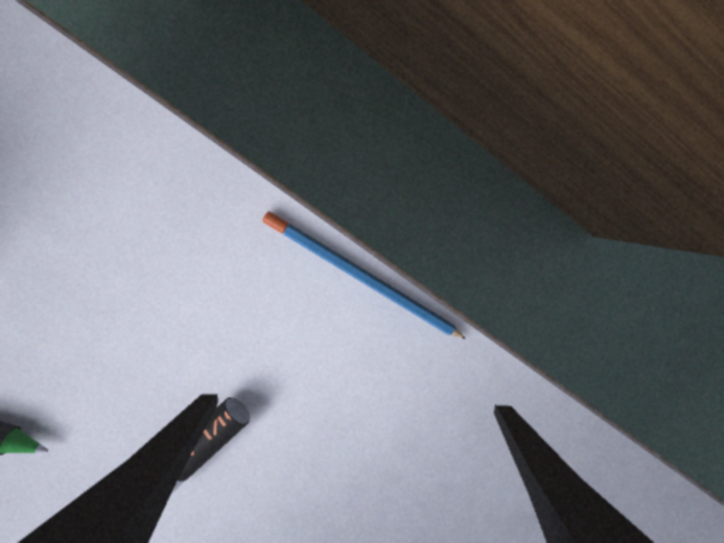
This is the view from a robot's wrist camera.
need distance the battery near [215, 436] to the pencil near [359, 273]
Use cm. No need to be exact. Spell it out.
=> Thirteen centimetres.
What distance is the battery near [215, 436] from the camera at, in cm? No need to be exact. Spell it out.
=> Twenty-four centimetres.
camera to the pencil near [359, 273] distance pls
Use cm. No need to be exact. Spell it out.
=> Twenty-four centimetres.
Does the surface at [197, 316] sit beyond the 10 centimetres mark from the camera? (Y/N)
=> Y.
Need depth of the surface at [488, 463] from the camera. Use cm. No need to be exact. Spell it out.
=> Twenty-eight centimetres.
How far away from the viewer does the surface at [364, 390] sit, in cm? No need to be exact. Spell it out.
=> Twenty-seven centimetres.
